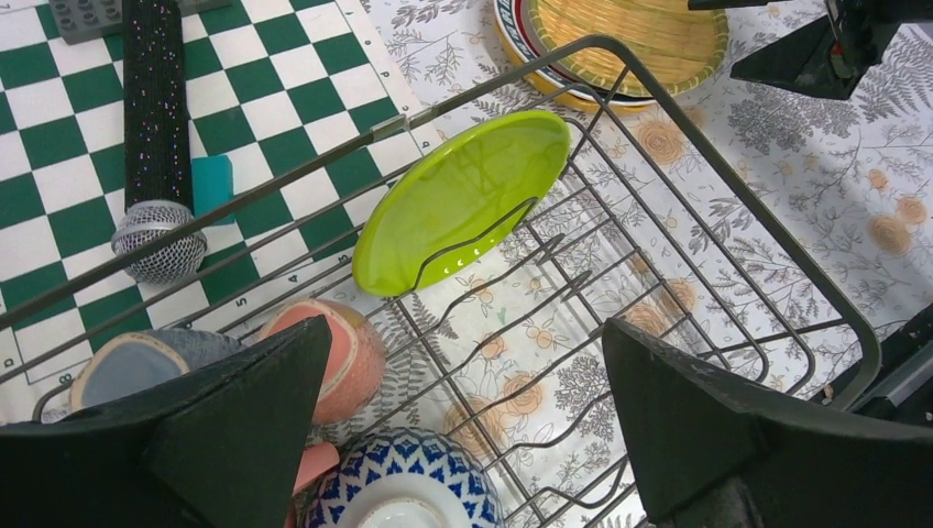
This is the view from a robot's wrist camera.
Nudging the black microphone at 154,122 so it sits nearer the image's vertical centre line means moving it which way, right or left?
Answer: right
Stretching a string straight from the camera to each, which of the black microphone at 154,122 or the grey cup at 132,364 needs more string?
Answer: the black microphone
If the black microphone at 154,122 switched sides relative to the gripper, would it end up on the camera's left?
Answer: no
